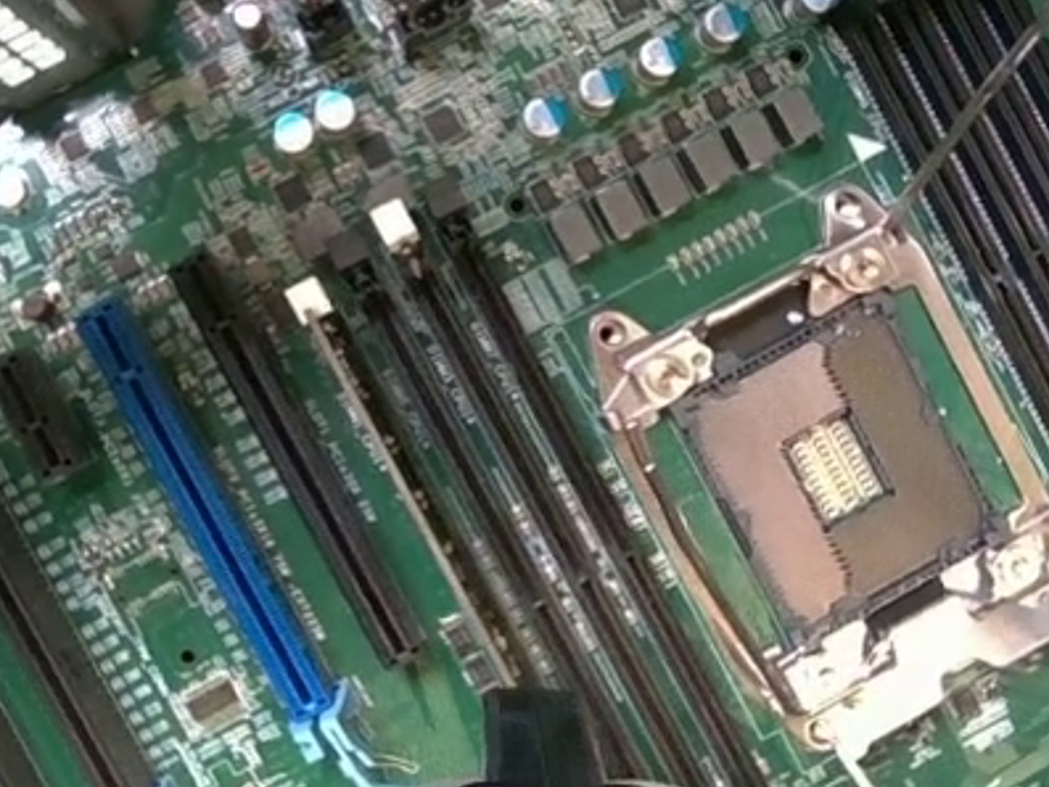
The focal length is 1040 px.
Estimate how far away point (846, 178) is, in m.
0.217
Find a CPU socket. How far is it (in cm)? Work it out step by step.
Location: (833, 466)
Opposite edges: (674, 561), (1000, 391)
Size in pixels = sqrt((1000 - 674)^2 + (561 - 391)^2) = 368 px
Physical size ≈ 7.8 cm
Depth = focal length * physical size / size in pixels = 1040 * 7.8 / 368 = 22.0 cm
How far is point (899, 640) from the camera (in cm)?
21.1
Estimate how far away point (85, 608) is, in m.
0.210
